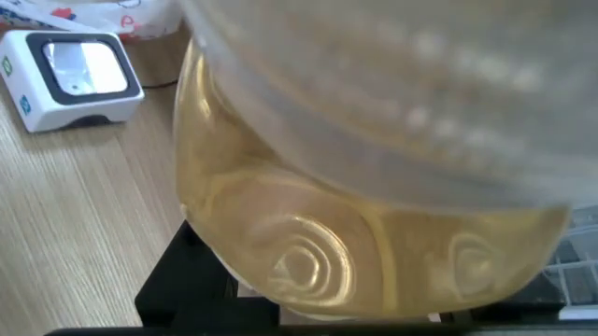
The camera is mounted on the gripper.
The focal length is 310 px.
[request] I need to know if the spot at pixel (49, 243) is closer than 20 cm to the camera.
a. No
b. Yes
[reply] a.
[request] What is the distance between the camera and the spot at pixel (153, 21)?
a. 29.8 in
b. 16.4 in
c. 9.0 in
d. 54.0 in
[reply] b.
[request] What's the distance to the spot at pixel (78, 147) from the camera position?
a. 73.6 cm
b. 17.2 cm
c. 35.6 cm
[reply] c.
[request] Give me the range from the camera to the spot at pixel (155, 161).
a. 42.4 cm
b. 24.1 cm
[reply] a.
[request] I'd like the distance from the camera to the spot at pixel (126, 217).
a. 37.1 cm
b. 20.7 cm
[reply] a.
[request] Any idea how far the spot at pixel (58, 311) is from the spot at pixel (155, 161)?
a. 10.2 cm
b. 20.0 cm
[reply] b.
